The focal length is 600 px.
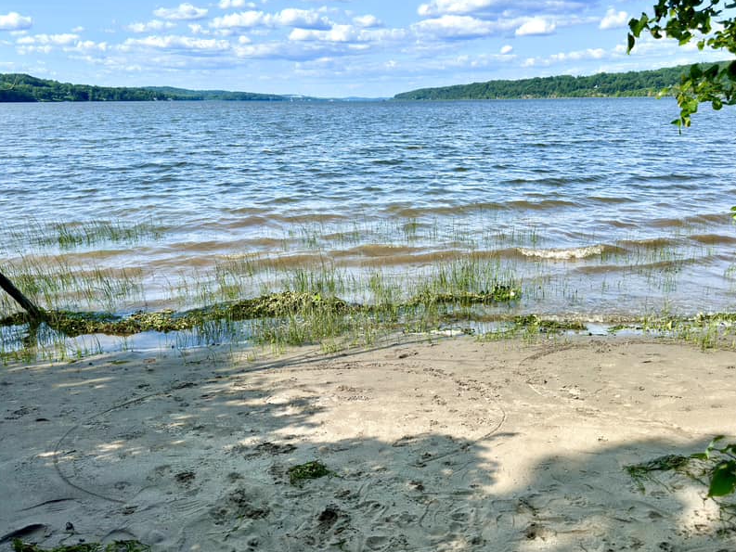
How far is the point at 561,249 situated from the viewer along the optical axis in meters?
14.8

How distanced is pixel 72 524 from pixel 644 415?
508cm

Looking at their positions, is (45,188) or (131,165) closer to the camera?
(45,188)

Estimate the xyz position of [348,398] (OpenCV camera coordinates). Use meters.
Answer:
(-0.21, 1.33, 6.57)

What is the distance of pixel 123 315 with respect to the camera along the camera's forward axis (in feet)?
35.5

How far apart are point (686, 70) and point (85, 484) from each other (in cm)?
566

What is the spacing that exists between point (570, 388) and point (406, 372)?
1977 millimetres

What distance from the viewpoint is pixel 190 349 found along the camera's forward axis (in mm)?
8927

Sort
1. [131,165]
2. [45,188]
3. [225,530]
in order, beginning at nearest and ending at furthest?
[225,530] → [45,188] → [131,165]

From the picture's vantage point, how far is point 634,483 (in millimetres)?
4473

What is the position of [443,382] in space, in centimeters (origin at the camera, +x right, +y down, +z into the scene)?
(89, 125, 704)

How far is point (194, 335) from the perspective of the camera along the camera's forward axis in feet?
31.5

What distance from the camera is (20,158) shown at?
119 ft

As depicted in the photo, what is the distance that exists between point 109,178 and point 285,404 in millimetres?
24532

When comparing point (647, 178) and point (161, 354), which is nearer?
point (161, 354)

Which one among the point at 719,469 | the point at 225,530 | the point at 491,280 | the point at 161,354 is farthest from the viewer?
the point at 491,280

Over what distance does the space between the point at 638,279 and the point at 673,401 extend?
654 centimetres

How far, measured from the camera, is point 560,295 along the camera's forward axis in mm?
11241

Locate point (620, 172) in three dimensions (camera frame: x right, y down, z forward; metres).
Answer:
(11.79, -4.85, 27.54)

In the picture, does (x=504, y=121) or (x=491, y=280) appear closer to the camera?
(x=491, y=280)

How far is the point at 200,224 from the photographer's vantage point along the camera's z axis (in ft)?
60.4

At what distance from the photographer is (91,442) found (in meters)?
5.68

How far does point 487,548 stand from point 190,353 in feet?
19.1
